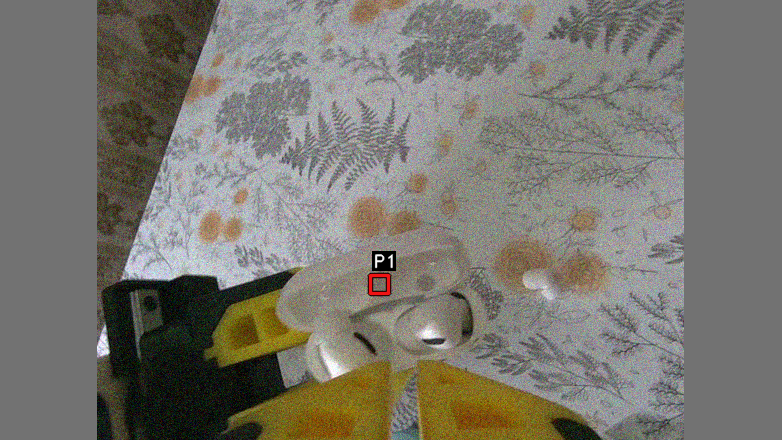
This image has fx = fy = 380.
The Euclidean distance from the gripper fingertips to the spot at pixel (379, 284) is 2.9 centimetres.
